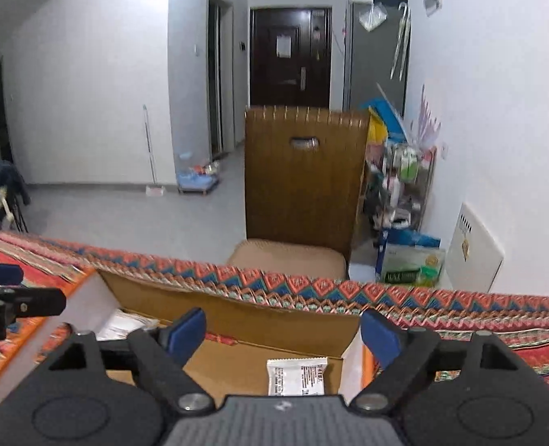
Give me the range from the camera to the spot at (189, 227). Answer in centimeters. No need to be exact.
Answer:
about 208 cm
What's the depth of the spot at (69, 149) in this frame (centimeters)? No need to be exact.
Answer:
about 266 cm
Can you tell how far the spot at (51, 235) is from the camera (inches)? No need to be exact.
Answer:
about 79 in
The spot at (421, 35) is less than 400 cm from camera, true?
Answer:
yes
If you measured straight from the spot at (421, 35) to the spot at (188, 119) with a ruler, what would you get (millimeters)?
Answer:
about 2118 mm
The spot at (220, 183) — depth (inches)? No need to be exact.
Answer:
about 111 in
